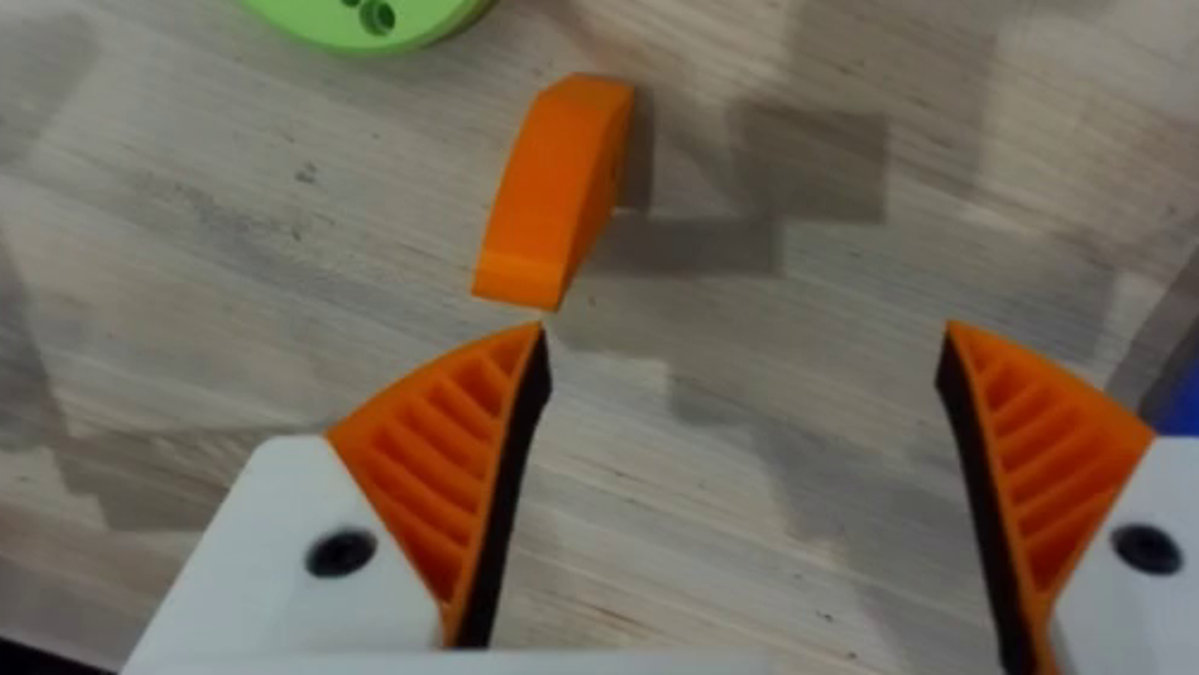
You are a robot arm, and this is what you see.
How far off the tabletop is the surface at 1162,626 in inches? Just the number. 8.0
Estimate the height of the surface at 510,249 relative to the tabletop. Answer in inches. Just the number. 3.3
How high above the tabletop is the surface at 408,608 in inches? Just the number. 8.0
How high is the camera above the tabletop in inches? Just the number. 10.7
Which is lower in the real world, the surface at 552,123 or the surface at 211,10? surface at 211,10
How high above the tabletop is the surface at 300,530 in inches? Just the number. 7.7
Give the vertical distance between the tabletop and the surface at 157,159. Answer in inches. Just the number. 0.0
